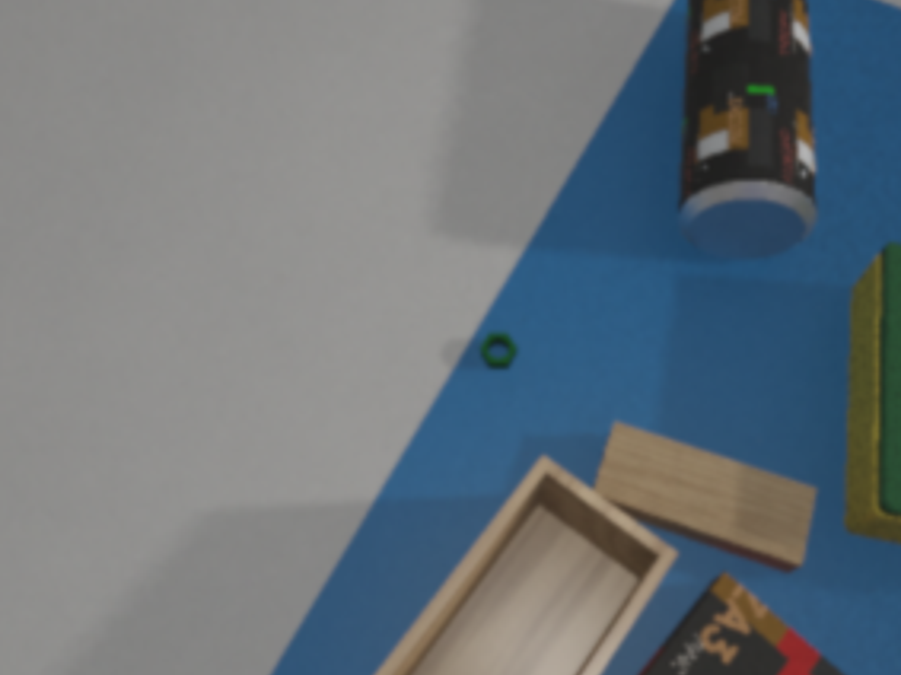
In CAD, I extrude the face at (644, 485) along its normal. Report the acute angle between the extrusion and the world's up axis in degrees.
0 degrees
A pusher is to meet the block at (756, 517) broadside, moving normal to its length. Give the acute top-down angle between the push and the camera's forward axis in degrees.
21 degrees
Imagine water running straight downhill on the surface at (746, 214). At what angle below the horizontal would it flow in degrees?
89 degrees
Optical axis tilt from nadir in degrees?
25 degrees
